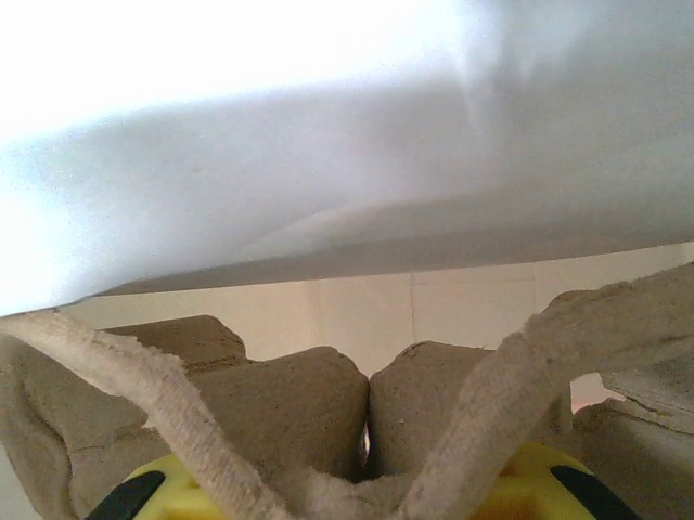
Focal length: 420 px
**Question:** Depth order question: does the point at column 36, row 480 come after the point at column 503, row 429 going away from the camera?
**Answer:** Yep

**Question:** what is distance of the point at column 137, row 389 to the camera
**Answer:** About 2.6 inches

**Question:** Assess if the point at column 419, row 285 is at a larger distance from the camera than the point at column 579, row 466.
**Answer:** Yep

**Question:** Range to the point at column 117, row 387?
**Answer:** About 2.8 inches

